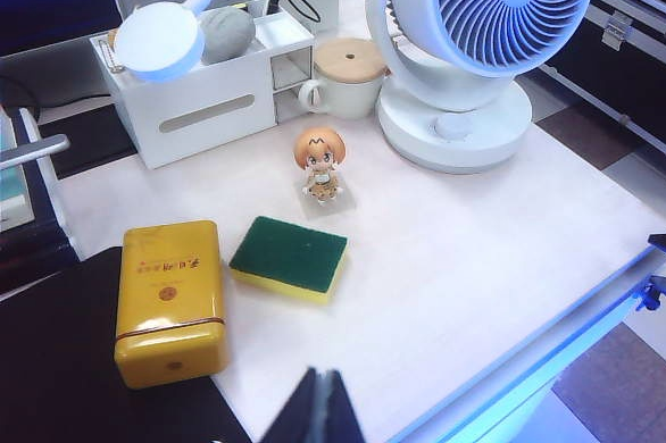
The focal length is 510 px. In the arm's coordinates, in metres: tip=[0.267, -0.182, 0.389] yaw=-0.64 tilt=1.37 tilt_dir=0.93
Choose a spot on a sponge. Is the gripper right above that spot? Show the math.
Sponge: pixel (291, 260)
Where the gripper would land: below the image
Offset right in the image ≈ -0.073 m
Offset up in the image ≈ 0.289 m
Image right, in the arm's axes = (cos(yaw), sin(yaw)) = (cos(-0.64), sin(-0.64)) = (0.802, -0.597)
Image up, in the arm's axes = (-sin(yaw), cos(yaw)) = (0.597, 0.802)
Move = offset right × image right + offset up × image up = -0.073 × (0.802, -0.597) + 0.289 × (0.597, 0.802) = (0.114, 0.275) m
New position = tip + move = (0.267, -0.182) + (0.114, 0.275) = (0.381, 0.093) m
Distance to move = √(0.114² + 0.275²) = 0.298 m
Lined up (within 0.02 m)? 0.298 ≥ 0.02, so no
